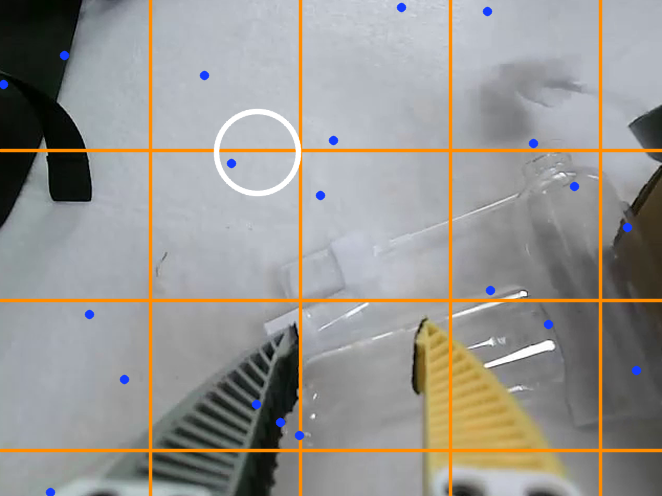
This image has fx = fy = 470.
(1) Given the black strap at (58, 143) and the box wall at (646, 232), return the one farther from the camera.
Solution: That's the black strap.
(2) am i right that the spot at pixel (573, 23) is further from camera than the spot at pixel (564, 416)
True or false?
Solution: true
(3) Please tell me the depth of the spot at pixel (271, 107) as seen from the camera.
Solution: Around 28.0 cm.
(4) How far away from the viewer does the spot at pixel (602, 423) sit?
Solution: The camera is 17.0 cm from the spot at pixel (602, 423).
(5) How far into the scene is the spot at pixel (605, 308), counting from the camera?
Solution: Its depth is about 19.1 cm.
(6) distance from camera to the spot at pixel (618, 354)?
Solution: I'd say 18.1 cm.
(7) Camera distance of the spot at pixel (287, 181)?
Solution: Close to 25.0 cm.
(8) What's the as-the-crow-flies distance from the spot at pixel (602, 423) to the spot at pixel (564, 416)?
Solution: They're about 1.3 cm apart.
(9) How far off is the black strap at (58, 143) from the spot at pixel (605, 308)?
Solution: roughly 27.7 cm
